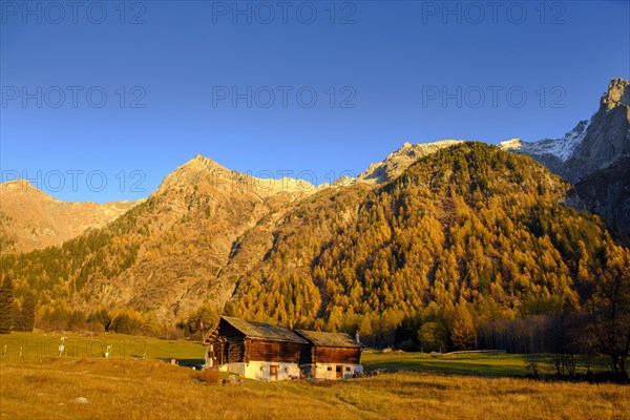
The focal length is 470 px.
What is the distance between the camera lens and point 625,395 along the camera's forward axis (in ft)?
105

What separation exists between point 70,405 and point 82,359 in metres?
28.0

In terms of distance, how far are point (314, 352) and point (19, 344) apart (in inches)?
2043

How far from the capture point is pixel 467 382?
40.9 m

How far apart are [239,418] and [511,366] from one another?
48180 millimetres

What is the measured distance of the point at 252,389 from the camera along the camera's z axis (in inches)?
1570

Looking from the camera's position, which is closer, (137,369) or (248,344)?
(137,369)

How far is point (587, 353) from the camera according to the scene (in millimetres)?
44562

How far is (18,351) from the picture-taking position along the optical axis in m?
70.1

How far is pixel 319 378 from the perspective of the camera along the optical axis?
60719 mm

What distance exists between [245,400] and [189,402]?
3.91 metres

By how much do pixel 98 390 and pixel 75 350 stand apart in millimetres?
56004

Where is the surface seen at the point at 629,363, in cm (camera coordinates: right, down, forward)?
(3909, 1912, 5847)

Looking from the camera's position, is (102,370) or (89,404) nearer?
(89,404)

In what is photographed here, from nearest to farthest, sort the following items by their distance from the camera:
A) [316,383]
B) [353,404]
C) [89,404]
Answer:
[89,404], [353,404], [316,383]

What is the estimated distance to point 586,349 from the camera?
144 feet

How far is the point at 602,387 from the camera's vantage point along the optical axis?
3575 centimetres

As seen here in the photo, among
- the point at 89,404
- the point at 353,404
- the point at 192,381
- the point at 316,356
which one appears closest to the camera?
the point at 89,404

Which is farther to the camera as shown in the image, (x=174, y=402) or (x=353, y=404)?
(x=353, y=404)

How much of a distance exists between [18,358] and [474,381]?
5278cm

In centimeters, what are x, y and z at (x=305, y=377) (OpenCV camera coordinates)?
(-134, 2242, 6297)

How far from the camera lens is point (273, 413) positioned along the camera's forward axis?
25.5 m

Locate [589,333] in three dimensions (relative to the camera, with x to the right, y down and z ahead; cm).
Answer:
(2554, 1147, 4375)
